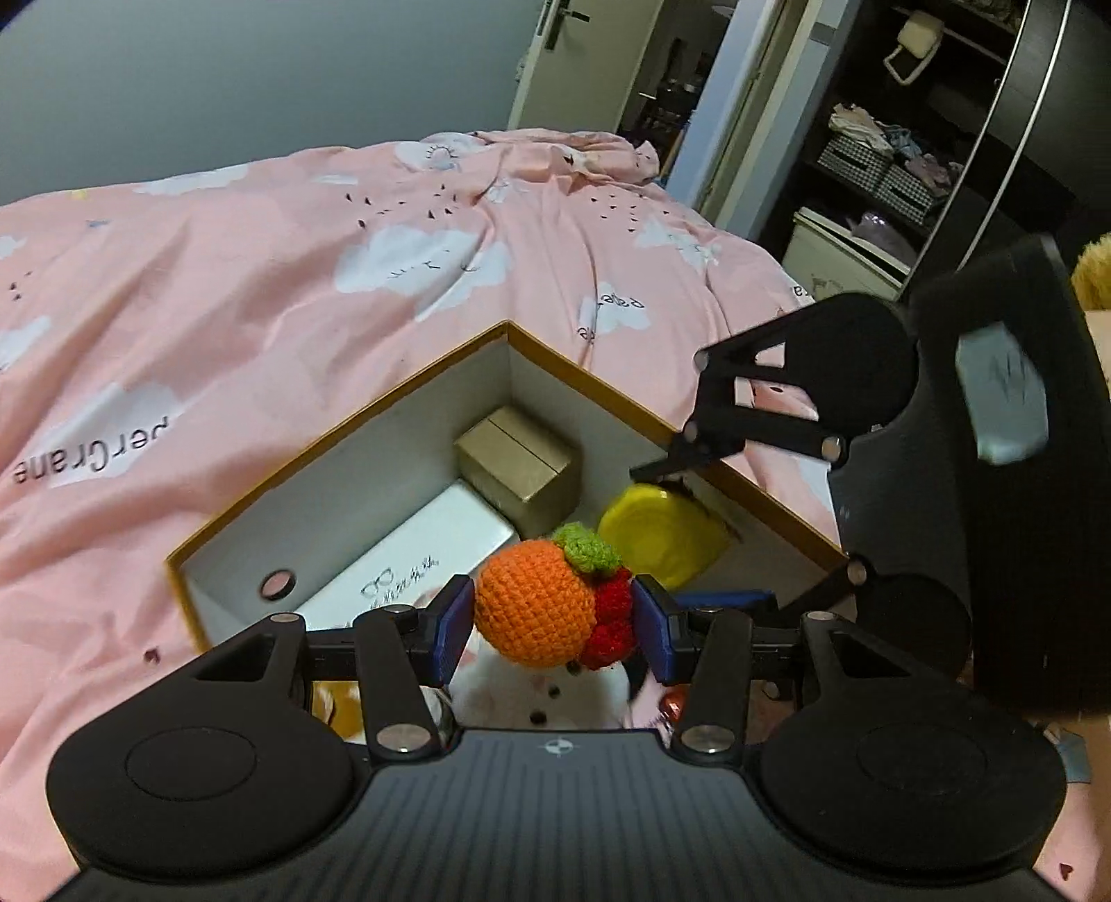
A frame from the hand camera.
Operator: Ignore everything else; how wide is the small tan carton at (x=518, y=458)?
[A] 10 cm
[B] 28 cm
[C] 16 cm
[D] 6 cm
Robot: D
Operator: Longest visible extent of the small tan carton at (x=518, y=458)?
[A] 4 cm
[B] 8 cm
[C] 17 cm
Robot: B
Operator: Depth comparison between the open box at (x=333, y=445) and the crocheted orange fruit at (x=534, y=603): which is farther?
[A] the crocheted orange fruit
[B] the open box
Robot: B
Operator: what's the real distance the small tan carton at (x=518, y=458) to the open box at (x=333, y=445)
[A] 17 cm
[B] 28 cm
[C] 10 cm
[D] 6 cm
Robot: C
